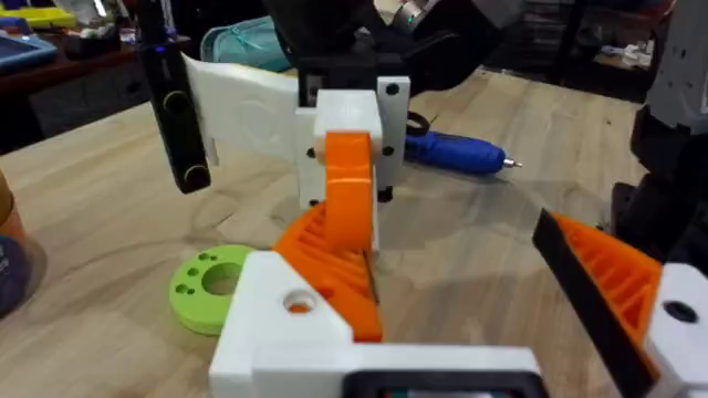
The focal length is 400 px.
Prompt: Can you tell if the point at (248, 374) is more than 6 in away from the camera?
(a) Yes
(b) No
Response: (b) No

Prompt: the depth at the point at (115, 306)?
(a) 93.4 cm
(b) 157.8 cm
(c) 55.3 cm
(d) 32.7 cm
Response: (d) 32.7 cm

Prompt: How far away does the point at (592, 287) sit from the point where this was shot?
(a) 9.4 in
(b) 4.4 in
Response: (b) 4.4 in

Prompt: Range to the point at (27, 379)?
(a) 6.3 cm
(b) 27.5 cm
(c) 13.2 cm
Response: (b) 27.5 cm

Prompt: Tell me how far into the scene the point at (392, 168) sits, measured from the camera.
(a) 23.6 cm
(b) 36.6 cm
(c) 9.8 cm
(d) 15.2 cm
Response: (a) 23.6 cm

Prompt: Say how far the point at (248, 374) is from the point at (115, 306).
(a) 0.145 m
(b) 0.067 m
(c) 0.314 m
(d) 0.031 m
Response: (c) 0.314 m

